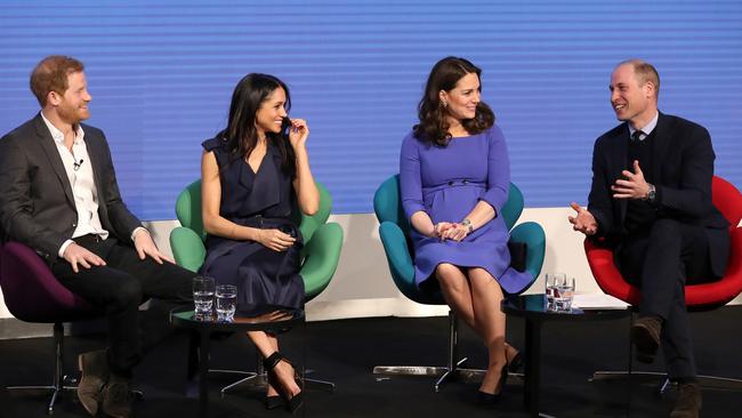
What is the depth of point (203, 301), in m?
8.500
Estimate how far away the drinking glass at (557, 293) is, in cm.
870.3
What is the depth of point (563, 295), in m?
8.664
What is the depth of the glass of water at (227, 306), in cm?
842.2
